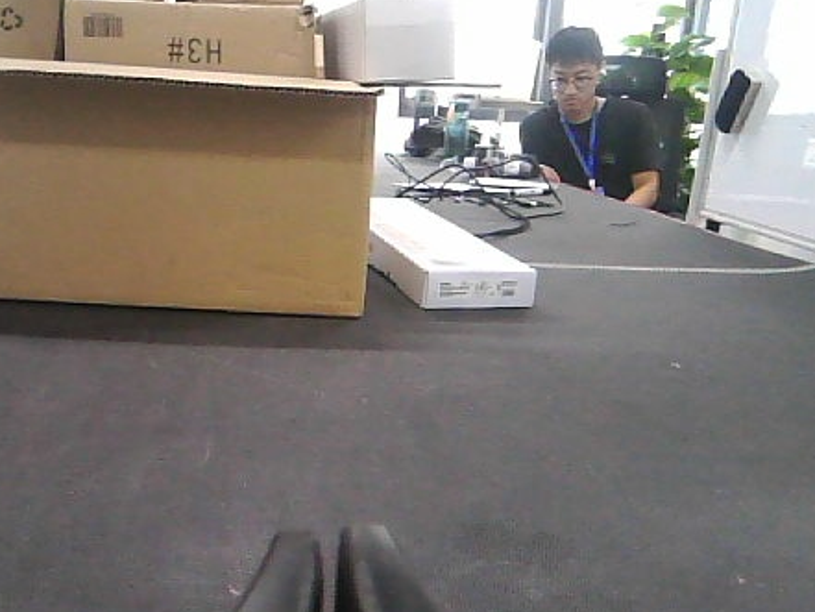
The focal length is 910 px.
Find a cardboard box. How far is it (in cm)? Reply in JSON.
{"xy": [143, 187], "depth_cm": 93.3}
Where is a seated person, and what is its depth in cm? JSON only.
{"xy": [586, 124], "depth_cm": 316.0}
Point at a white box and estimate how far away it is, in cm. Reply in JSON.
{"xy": [451, 272], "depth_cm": 104.8}
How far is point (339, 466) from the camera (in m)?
0.622
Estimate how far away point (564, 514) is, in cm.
57.0
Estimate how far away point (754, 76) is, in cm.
165.4
